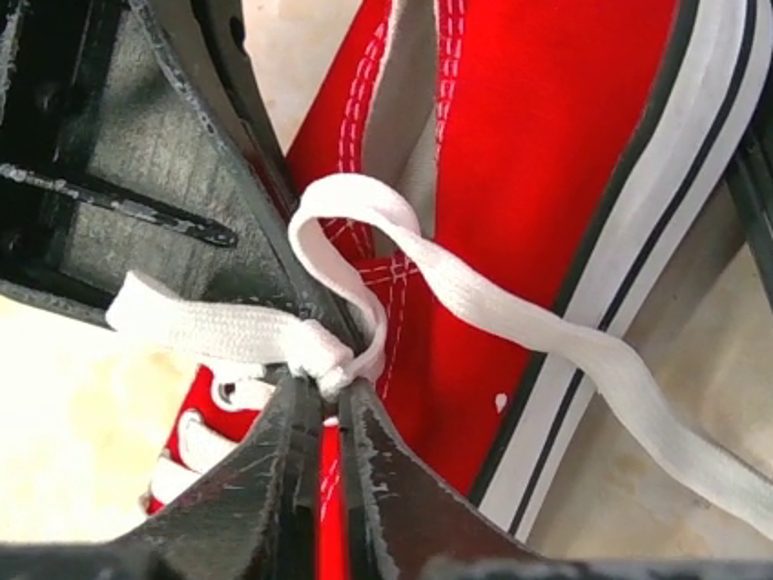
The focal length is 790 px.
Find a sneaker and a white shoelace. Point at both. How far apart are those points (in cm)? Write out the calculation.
Sneaker: pixel (549, 72), depth: about 13.4 cm
White shoelace: pixel (243, 336), depth: about 14.6 cm
Difference in the image plane: about 7.0 cm
Depth difference = 14.6 - 13.4 = 1.2 cm
Distance = sqrt(difference in the image plane^2 + depth difference^2) = sqrt(7.0^2 + 1.2^2) = 7.1 cm
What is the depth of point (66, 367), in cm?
30.9
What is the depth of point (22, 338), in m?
0.333
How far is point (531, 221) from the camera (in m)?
0.137
